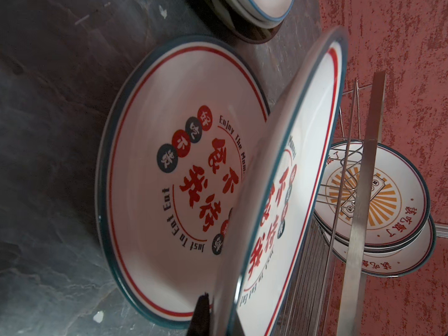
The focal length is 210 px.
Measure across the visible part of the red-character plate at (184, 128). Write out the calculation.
True size ≈ 16.1 cm
Edges: (130, 301), (213, 38)
Size in the image = √((213 − 130)² + (301 − 38)²) = 276 px
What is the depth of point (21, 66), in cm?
8.8
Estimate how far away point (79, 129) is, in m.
0.107
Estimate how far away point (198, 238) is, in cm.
17.7
